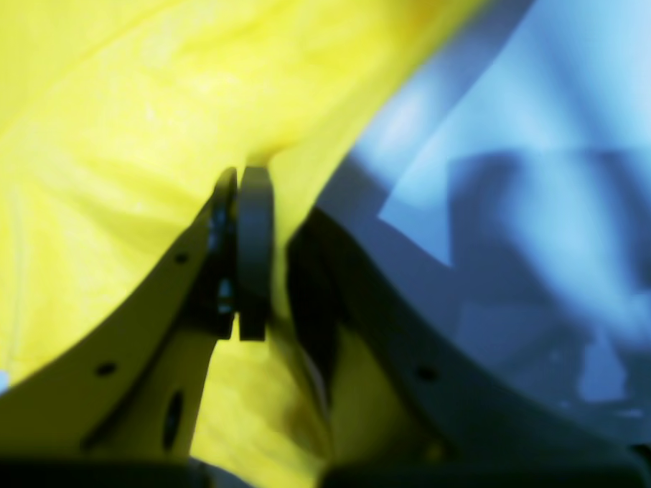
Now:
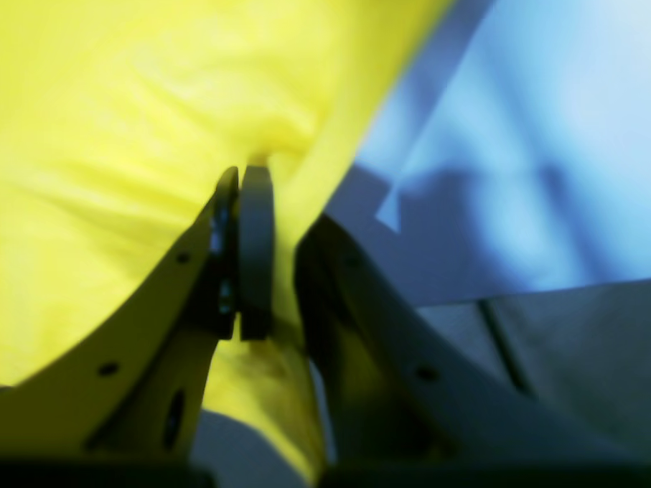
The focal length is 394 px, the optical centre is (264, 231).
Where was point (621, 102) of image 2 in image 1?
out of view
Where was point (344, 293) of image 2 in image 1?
on the gripper
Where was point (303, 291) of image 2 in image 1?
on the gripper
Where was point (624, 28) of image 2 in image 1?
out of view
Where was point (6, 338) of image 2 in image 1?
hidden
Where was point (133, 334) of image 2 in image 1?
on the gripper
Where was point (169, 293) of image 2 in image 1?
on the gripper
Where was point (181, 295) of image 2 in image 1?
on the gripper
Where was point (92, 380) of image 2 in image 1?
on the gripper
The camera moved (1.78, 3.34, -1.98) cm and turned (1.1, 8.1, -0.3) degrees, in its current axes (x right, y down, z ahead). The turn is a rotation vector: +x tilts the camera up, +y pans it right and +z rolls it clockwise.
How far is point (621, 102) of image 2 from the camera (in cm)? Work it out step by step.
Same point in image 1: out of view, so can't triangulate
Depth by eye ≈ 10.1 cm
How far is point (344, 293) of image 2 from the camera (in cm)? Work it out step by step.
Same point in image 1: it moves with the camera, so can't triangulate
Depth by eye ≈ 7.5 cm
